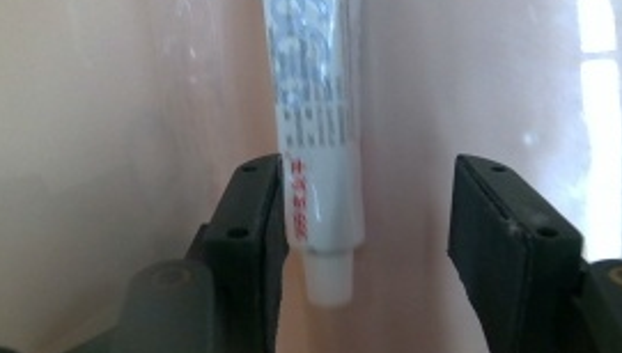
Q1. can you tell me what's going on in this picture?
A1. a robot gripper is reaching into what looks like a pale, shiny-walled container, with its two fingers open around a small printed tube.

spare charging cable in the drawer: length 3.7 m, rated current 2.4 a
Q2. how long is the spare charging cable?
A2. the spare charging cable is 3.7 m long.

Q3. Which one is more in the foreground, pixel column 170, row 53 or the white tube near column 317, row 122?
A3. The white tube near column 317, row 122.

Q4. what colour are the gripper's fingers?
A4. black

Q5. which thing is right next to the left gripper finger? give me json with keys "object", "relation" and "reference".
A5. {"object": "tube", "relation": "next to", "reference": "left gripper finger"}

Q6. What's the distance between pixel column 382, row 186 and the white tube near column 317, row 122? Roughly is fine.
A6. 4 cm.

